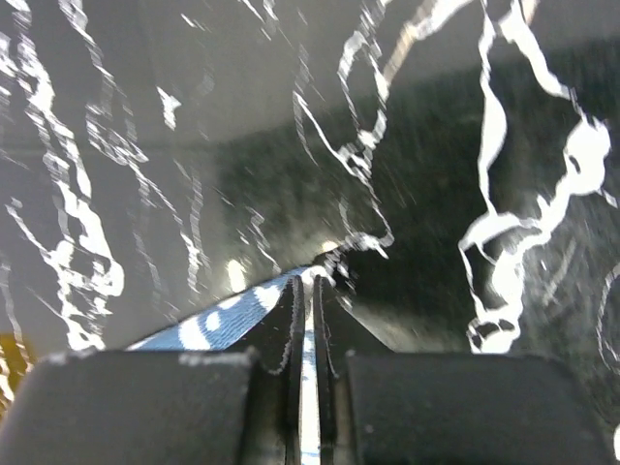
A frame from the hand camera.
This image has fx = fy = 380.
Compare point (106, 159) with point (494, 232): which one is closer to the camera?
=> point (494, 232)
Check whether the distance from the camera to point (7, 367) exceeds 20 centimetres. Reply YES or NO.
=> YES
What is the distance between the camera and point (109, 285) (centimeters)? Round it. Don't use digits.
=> twenty centimetres
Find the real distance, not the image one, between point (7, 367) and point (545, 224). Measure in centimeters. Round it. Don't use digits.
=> thirty-three centimetres
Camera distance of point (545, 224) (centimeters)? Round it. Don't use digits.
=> twelve centimetres
